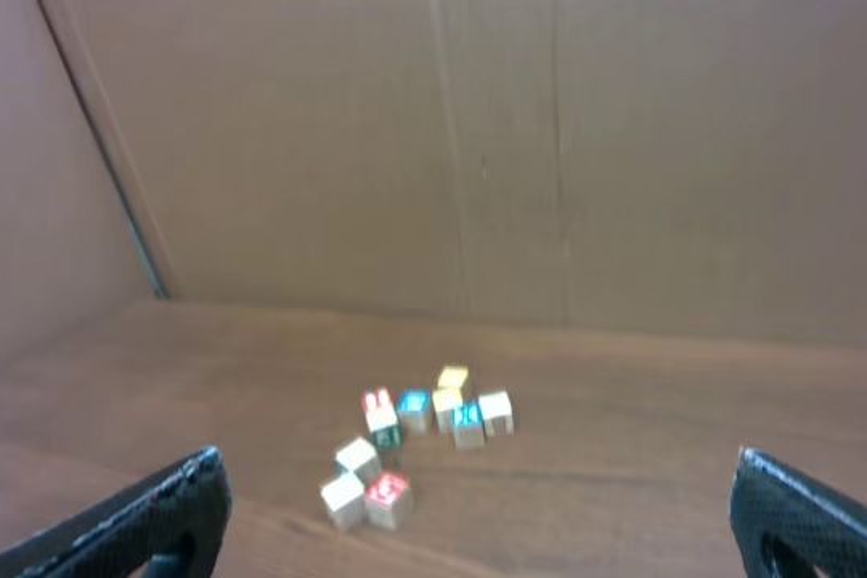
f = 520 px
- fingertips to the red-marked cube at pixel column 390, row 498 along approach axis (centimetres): 26.2
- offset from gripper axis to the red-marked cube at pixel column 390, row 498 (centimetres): left 7.7, then down 28.4
